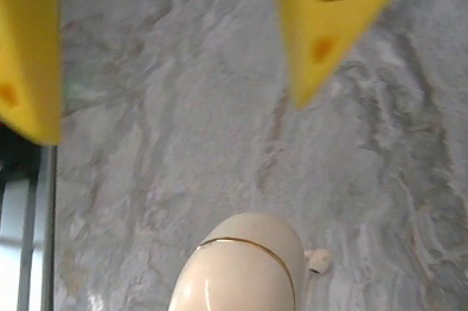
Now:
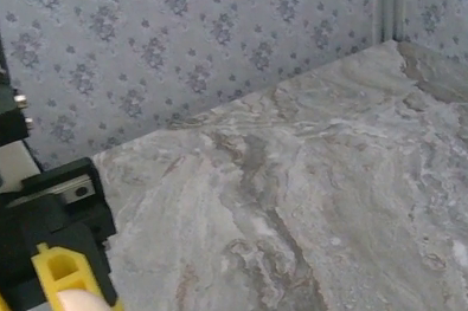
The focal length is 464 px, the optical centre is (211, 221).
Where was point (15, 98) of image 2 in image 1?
out of view
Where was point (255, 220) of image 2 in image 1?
[380, 43]
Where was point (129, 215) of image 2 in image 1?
[227, 7]
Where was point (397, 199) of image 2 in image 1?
out of view
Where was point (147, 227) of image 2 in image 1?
[248, 25]
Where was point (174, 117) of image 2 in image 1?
out of view
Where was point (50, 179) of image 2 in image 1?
moved
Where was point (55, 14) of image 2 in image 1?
out of view
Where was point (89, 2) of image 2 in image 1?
out of view
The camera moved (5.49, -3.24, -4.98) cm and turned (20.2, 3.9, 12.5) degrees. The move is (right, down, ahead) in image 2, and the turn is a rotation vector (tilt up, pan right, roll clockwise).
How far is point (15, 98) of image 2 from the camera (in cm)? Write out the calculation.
In image 1: out of view, so can't triangulate
Estimated depth ~ 15.9 cm
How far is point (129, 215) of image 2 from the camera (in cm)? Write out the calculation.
In image 1: (227, 7)
Lens distortion: small
Corrected for the turn = (227, 7) rotated by (-20.2, -3.9, -12.5) degrees = (170, 187)
Disparity in x = 170 - 129 = 41 px
Pixels from centre = 170 - 211 = -41 px
Depth = (focal length * move right - pixels from centre * move ahead) / disparity = (464 * 5.49 - (-41) * (-4.98)) / 41 = (2547.36 - 204.18) / 41 = 2343.18 / 41 = 57.2 cm
